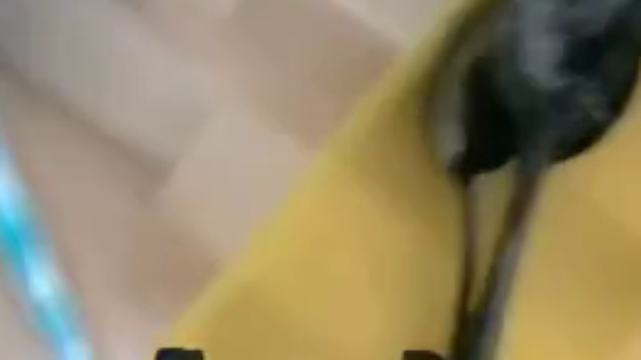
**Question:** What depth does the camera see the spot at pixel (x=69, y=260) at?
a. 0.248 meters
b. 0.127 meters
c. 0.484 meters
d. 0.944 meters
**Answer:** a

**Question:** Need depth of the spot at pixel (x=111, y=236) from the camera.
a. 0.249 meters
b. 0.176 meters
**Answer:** a

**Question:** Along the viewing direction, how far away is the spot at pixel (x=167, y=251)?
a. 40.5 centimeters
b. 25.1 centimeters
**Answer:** b

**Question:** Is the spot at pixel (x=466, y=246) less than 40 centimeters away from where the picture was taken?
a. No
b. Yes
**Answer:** b

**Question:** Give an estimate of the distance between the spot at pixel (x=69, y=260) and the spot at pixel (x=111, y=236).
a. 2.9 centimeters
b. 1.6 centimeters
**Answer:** b

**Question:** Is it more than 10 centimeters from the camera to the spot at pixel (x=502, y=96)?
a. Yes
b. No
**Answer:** a

